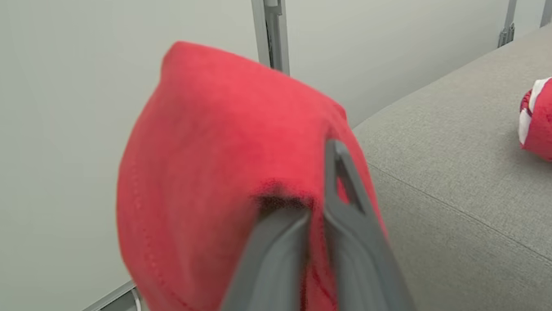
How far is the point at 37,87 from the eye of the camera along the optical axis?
0.55 meters

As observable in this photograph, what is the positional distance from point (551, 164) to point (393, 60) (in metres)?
0.64

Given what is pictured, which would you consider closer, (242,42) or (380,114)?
(380,114)

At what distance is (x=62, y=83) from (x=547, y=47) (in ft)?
2.97

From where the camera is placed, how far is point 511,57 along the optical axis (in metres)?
0.75

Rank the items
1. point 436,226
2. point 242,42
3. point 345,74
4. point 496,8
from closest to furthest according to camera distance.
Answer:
point 436,226 < point 242,42 < point 345,74 < point 496,8

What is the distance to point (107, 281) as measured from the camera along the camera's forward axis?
2.433 feet

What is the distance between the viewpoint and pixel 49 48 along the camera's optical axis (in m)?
0.54

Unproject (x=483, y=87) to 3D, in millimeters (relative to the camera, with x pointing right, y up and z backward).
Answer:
(357, 115, -638)

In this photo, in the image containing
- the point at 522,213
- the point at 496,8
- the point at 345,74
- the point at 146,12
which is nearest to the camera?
the point at 522,213

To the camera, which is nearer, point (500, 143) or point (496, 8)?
point (500, 143)

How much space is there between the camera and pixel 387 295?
63 mm

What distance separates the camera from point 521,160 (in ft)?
1.51

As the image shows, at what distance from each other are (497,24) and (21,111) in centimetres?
143.4

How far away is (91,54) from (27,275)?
1.137 feet

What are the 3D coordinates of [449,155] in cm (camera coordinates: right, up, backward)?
(22.8, -0.1, -50.0)

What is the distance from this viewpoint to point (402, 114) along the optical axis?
616 mm

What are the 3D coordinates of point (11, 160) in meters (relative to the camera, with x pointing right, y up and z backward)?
(-0.351, -0.006, -0.569)

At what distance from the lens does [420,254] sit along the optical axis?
486mm

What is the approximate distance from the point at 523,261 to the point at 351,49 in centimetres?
63.7

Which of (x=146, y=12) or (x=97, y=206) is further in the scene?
(x=97, y=206)

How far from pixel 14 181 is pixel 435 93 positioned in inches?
25.60

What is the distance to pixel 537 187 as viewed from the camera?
0.42 metres
